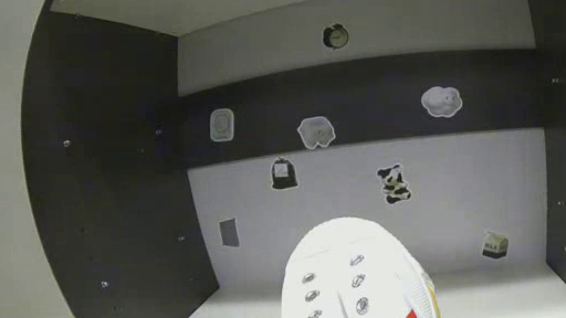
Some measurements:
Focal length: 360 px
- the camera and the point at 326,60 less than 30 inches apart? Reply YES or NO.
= YES
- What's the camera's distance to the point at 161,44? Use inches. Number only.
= 19.5
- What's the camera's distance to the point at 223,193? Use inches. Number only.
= 20.2
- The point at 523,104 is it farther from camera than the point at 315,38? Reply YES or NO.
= NO
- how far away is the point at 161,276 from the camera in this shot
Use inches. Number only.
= 16.9
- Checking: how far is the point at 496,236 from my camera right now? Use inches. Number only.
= 15.2
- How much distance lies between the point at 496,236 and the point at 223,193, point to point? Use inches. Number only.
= 15.4
